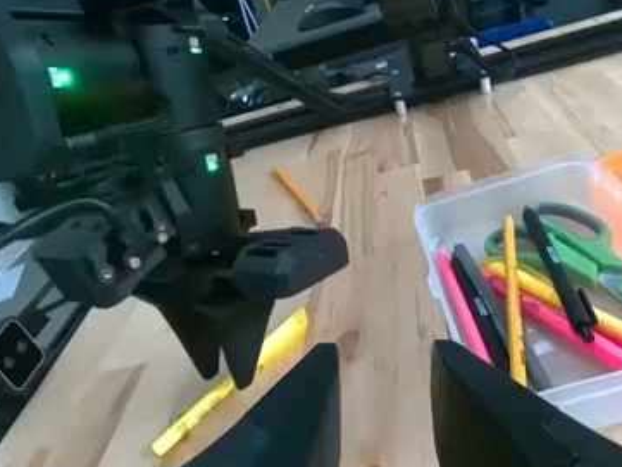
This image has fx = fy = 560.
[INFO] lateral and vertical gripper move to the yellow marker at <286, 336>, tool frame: 4.2 centimetres left, 12.2 centimetres down
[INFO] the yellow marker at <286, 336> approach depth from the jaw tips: 24.6 centimetres
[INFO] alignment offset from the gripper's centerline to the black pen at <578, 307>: 12.3 centimetres right, 7.0 centimetres down
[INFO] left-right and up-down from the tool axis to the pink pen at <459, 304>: 7.0 centimetres right, 9.0 centimetres down
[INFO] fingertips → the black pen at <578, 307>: 22.9 centimetres
